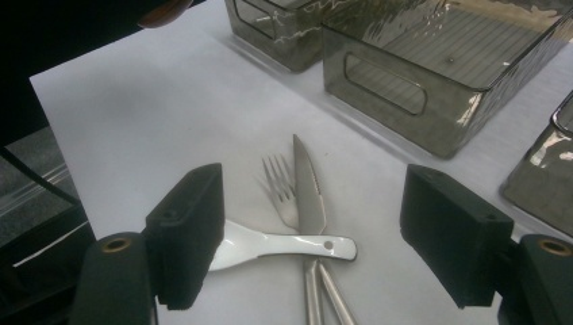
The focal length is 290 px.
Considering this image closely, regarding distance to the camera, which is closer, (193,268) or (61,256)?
(193,268)

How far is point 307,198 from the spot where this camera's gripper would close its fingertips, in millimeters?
123

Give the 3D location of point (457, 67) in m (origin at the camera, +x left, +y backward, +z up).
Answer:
(-0.188, -0.321, 0.105)

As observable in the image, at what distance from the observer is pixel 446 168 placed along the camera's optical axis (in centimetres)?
24.7

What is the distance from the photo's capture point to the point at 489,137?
261 mm

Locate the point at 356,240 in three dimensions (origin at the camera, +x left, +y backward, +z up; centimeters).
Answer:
(-5.2, -21.9, -5.8)

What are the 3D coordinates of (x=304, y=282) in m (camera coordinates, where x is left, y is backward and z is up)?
(-0.013, -0.200, -0.081)

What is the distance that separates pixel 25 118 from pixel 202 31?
1211mm

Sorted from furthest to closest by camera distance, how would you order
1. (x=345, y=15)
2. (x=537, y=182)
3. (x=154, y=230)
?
1. (x=345, y=15)
2. (x=537, y=182)
3. (x=154, y=230)

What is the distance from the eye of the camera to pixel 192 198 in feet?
0.251

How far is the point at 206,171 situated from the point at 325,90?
0.847 feet

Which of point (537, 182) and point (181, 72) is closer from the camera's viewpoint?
point (537, 182)

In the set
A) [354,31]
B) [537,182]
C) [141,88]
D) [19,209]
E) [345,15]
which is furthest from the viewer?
[19,209]

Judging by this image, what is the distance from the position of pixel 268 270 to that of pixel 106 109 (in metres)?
0.289

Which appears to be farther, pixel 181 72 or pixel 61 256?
pixel 181 72

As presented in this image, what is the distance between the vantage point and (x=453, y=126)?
0.222m

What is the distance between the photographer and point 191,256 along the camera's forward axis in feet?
0.231

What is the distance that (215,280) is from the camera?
0.213 m

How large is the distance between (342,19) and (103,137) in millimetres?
284

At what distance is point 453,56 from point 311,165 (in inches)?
8.91

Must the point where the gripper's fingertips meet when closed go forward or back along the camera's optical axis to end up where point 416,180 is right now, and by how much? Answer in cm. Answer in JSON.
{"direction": "back", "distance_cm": 2.2}

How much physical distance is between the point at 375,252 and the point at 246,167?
0.133m

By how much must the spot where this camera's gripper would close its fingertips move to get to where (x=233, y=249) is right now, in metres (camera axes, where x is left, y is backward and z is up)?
(0.048, -0.102, -0.057)

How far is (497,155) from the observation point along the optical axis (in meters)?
0.249

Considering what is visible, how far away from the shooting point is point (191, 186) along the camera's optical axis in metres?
0.083

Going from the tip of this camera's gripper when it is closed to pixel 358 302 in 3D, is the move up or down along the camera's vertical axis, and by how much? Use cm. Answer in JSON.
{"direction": "down", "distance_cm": 8.6}

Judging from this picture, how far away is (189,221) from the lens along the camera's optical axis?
0.070m
